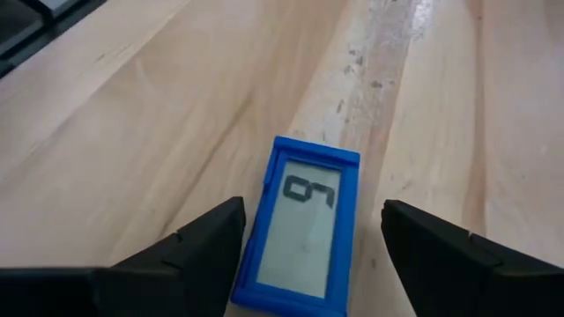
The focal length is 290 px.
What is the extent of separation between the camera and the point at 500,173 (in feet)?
0.38

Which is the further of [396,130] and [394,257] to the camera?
[396,130]

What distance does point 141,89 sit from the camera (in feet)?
0.40

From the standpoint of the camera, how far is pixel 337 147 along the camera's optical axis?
0.379 ft

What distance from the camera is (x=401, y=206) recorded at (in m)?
0.09

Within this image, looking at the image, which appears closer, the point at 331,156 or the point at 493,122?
the point at 331,156

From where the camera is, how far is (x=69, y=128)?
110mm

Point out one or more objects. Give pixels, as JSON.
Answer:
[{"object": "grey display", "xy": [302, 231]}]

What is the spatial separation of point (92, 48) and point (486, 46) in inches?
7.96

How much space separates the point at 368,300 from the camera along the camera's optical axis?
0.290 feet

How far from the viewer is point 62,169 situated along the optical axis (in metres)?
0.10

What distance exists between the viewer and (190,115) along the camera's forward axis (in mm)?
118

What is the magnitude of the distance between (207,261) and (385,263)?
0.06 m

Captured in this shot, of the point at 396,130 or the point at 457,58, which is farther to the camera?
the point at 457,58

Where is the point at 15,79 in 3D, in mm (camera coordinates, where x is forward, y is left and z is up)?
(118, 112, 34)

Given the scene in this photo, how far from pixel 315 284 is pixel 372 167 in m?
0.05

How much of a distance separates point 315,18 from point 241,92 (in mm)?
66

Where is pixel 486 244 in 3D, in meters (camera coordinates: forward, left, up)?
(0.067, -0.049, -0.020)
